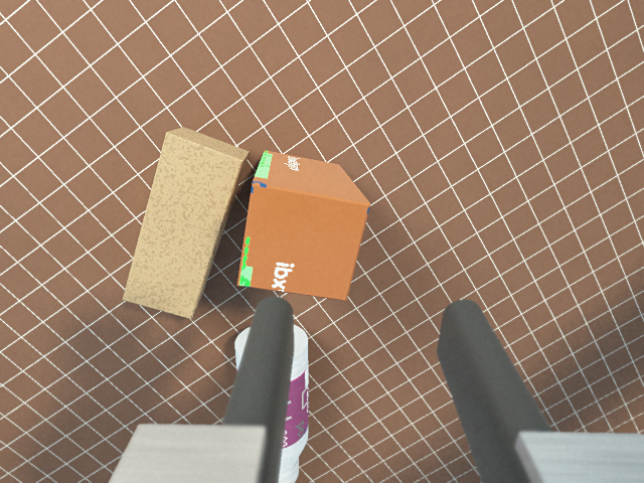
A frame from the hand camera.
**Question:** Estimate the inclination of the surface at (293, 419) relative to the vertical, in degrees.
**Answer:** 56°.

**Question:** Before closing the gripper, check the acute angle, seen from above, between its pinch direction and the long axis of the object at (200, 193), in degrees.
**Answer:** 69°.

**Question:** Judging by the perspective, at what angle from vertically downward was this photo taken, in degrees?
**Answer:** 20°.

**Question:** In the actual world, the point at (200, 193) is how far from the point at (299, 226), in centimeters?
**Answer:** 7.1 centimeters.

